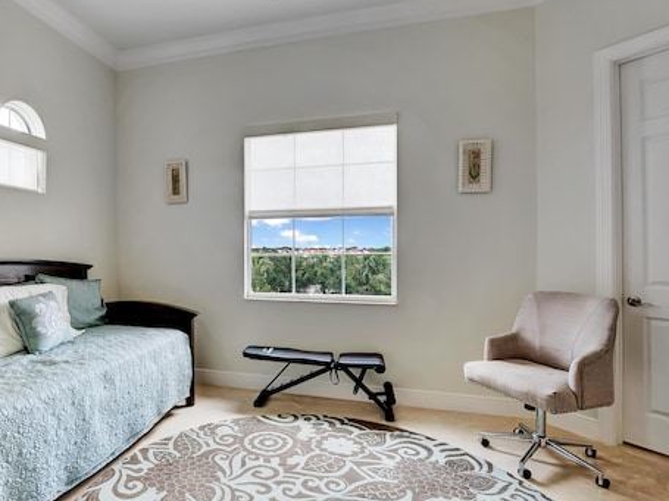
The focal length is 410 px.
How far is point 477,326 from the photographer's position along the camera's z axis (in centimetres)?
311

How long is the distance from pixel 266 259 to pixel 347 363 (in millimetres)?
1121

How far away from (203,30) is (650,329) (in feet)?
12.2

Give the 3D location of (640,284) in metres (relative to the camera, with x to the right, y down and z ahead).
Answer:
(1.76, 0.20, 2.68)

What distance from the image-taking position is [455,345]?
10.3 ft

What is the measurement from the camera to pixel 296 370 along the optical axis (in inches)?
131

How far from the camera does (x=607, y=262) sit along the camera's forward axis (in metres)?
2.72

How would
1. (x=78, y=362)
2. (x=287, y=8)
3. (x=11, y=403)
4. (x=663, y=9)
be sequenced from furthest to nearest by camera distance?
(x=287, y=8), (x=663, y=9), (x=78, y=362), (x=11, y=403)

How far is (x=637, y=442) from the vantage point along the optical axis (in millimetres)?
2685

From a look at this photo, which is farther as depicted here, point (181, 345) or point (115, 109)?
point (115, 109)

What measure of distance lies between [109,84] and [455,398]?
12.8 ft

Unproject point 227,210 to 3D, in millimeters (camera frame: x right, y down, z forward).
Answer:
(-920, -335, 3406)

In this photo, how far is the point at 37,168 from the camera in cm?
286

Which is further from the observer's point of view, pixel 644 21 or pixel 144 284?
pixel 144 284

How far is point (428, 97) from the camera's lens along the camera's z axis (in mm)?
3151

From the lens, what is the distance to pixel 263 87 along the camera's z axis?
11.1 feet

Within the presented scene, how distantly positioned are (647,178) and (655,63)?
2.13 feet

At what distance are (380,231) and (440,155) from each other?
70 cm

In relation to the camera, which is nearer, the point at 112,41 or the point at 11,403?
the point at 11,403

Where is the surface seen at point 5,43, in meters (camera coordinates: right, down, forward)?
(-2.22, -1.40, 2.53)

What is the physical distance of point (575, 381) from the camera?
7.34ft

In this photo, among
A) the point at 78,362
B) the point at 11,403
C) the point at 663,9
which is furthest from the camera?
the point at 663,9

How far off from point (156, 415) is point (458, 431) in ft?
6.33
